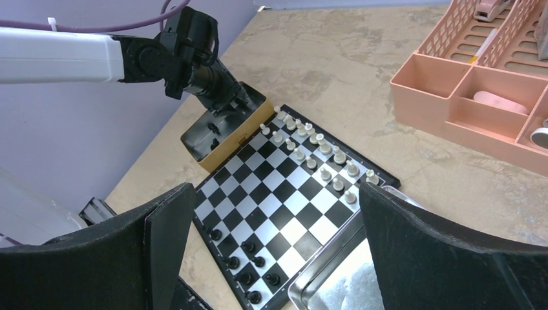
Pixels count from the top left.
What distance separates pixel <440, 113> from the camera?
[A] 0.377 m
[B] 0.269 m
A
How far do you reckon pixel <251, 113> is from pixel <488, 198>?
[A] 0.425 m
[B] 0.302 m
A
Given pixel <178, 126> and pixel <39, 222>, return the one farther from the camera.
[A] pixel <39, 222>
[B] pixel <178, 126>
B
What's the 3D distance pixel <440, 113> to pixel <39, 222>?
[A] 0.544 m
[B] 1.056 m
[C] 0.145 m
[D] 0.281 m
A
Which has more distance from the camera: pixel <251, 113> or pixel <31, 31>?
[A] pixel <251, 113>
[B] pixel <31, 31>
A
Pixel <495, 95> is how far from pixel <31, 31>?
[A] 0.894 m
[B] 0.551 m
B
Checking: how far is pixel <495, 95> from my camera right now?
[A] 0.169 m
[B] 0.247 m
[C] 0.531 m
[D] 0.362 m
D
